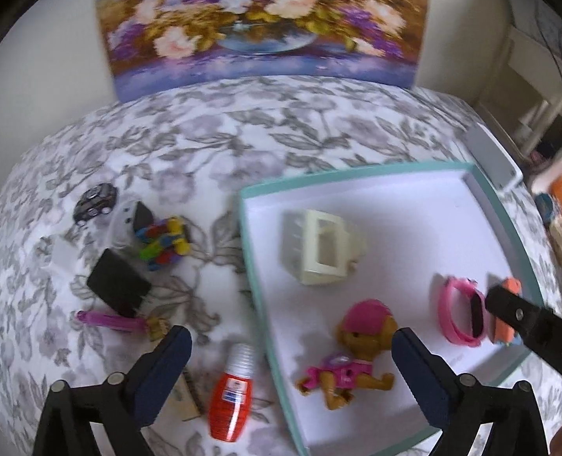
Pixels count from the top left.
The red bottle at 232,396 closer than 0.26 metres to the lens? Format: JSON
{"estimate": true}
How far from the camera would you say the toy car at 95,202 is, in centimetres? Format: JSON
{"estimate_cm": 21.5}
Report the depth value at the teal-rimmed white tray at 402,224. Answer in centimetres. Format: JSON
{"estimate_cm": 21.1}
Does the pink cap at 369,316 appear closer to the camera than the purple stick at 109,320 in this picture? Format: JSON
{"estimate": true}
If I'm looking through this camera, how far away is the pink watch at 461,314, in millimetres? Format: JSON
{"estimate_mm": 163}
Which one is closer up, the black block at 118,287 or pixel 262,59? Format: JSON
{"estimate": "black block at 118,287"}
